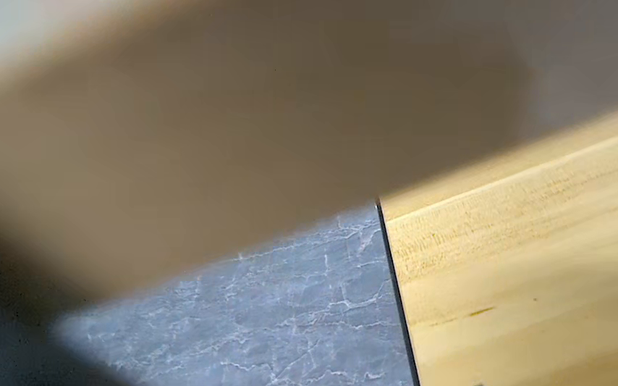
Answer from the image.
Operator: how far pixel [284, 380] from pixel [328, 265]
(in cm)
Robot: about 10.6 cm
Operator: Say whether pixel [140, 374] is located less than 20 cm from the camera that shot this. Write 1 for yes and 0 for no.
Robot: 0
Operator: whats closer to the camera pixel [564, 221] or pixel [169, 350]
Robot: pixel [564, 221]
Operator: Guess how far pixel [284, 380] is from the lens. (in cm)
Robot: about 41.7 cm
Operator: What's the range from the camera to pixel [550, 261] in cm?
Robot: about 17.1 cm
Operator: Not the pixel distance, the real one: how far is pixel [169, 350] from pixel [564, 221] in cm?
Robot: about 40.6 cm
